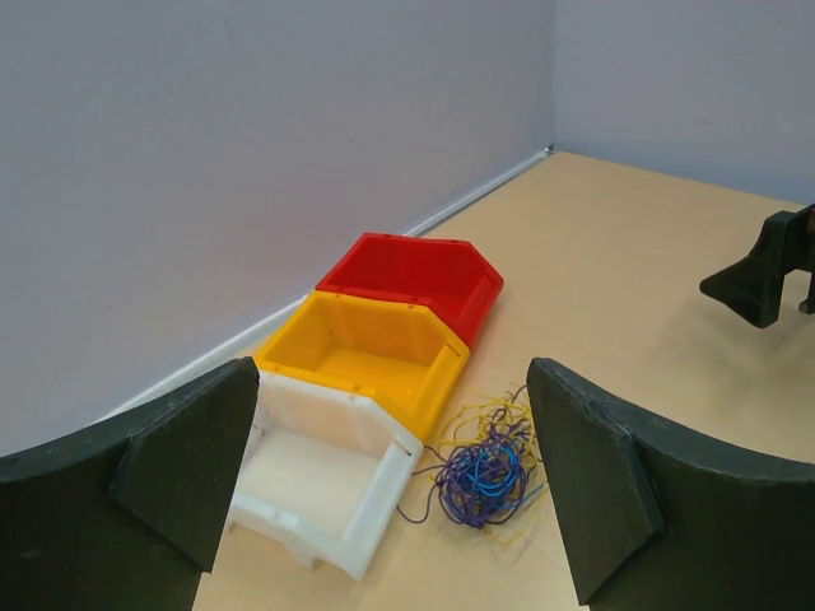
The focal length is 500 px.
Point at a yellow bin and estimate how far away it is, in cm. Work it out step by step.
Location: (383, 350)
Opposite edges: (293, 315), (452, 386)
Apparent size = √((452 - 293)² + (386 - 315)²) = 174 px
Actual size ≈ 18.2 cm
Distance from the camera = focal length × actual size / apparent size = 500 × 18.2 / 174 = 52.3 cm
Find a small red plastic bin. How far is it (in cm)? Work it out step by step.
Location: (446, 276)
Opposite edges: (351, 250), (493, 303)
Apparent size = √((493 - 351)² + (303 - 250)²) = 152 px
Actual size ≈ 18.1 cm
Distance from the camera = focal length × actual size / apparent size = 500 × 18.1 / 152 = 59.5 cm
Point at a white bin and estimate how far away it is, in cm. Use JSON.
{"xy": [329, 461], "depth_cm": 46.6}
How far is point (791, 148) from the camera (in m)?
0.658
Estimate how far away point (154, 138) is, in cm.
48.7
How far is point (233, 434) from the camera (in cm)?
12.9
